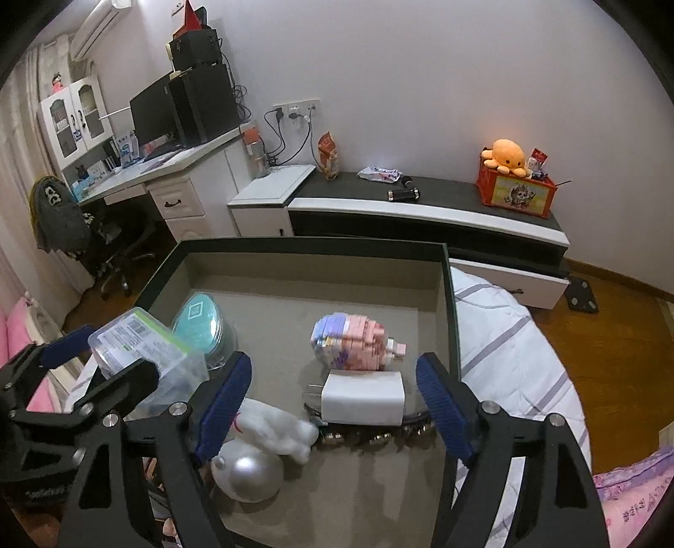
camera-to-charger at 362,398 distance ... 0.149 m
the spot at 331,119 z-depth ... 1.014 m
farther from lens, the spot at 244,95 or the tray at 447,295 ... the spot at 244,95
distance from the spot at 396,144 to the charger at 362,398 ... 1.164 m
